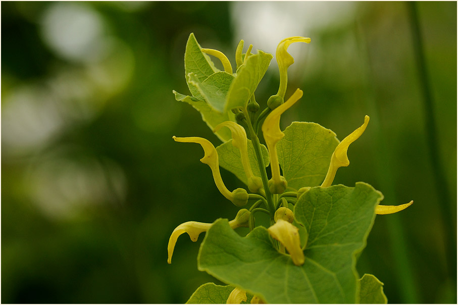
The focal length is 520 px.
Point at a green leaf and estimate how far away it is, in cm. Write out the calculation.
Location: (305, 154)
Edge pixels: (295, 190), (314, 122)
Size in pixels = sqrt((314 - 295)^2 + (190 - 122)^2) = 71 px
True size ≈ 2.2 cm
Distance from the camera = focal length * true size / size in pixels = 520 * 2.2 / 71 = 16.1 cm
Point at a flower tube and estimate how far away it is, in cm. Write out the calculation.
Location: (273, 139)
Edge pixels: (271, 192), (298, 88)
Size in pixels = sqrt((298 - 271)^2 + (192 - 88)^2) = 107 px
True size ≈ 2.8 cm
Distance from the camera = focal length * true size / size in pixels = 520 * 2.8 / 107 = 13.6 cm
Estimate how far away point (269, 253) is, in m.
0.127
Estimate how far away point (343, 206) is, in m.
0.128
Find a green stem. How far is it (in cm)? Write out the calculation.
Location: (261, 165)
Edge pixels: (245, 109), (273, 219)
Size in pixels = sqrt((273 - 245)^2 + (219 - 109)^2) = 114 px
True size ≈ 3.1 cm
Distance from the camera = focal length * true size / size in pixels = 520 * 3.1 / 114 = 14.1 cm
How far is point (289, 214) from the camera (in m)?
0.136
